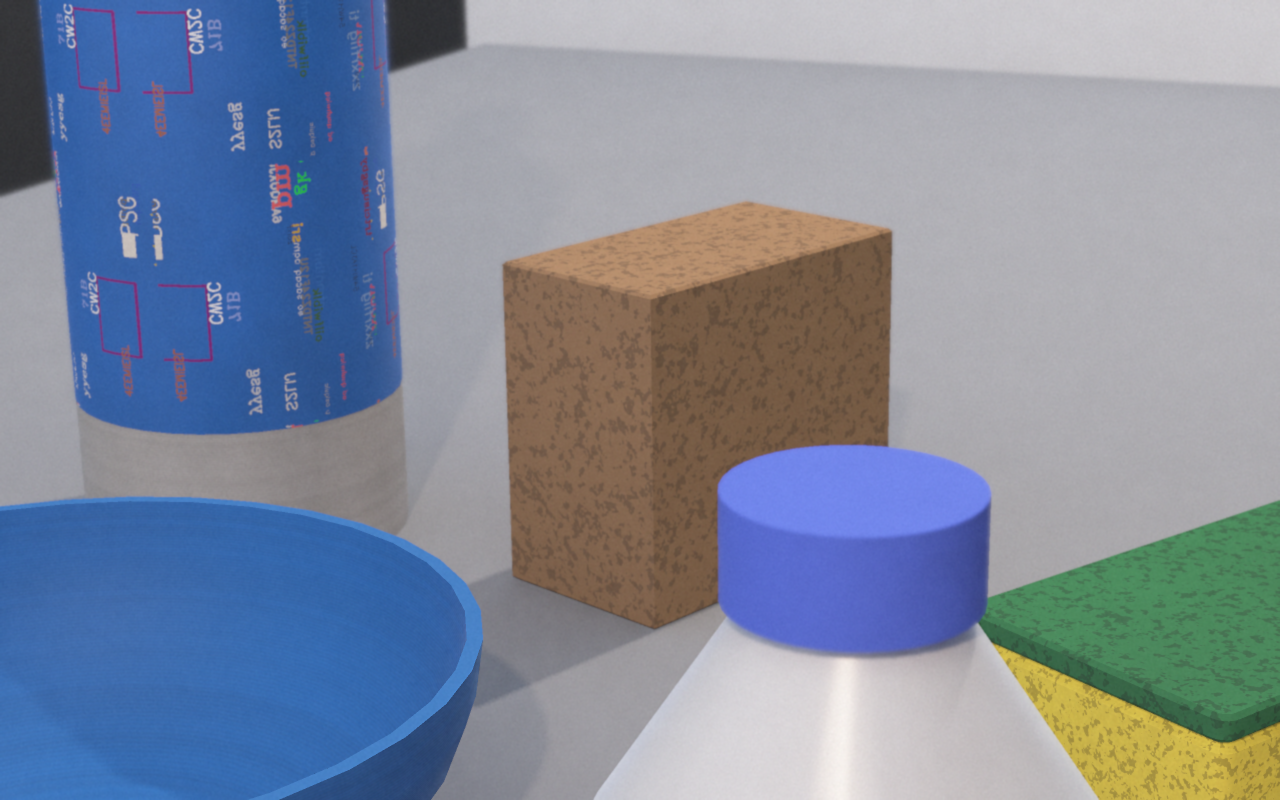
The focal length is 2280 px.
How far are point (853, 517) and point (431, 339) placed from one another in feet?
1.88

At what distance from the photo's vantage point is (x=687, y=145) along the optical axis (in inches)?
44.72

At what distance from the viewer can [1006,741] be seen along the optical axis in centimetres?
24.7

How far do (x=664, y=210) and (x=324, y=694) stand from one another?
0.55 meters

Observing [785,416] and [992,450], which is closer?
[785,416]

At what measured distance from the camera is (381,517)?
24.15 inches

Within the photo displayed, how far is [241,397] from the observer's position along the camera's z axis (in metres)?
0.58

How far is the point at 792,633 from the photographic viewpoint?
0.24m

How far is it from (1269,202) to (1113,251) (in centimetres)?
12.0

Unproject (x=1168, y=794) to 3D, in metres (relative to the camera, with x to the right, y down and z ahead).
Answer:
(0.104, 0.078, 0.449)

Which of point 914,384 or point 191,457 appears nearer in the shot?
point 191,457

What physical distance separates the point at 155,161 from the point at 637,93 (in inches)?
29.06

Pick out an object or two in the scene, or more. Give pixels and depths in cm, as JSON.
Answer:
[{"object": "box", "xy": [680, 389], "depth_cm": 54.6}]

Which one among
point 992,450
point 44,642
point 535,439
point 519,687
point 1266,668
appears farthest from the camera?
point 992,450

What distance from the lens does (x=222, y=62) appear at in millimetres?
553

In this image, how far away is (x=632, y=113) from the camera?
1.22 metres

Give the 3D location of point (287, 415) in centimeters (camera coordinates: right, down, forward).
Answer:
(-9.0, 0.4, 58.4)

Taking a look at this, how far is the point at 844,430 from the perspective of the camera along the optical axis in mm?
597
